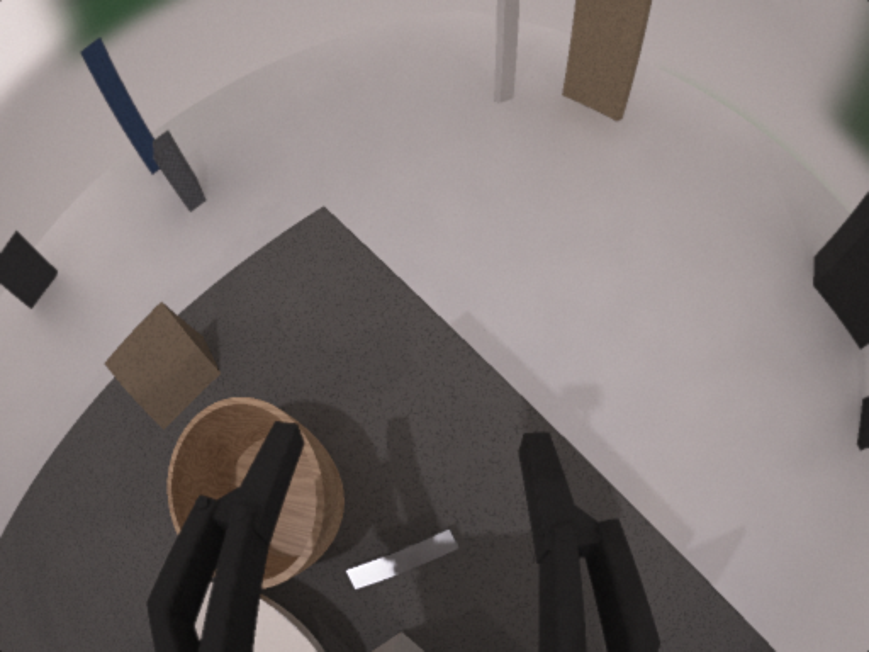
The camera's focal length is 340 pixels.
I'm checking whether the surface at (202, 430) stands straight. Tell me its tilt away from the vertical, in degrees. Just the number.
4
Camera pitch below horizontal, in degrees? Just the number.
61
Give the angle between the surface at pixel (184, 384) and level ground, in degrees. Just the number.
51
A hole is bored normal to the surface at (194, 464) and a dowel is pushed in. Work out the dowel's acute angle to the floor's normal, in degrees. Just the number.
86
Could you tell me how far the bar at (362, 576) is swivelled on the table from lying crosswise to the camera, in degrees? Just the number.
26
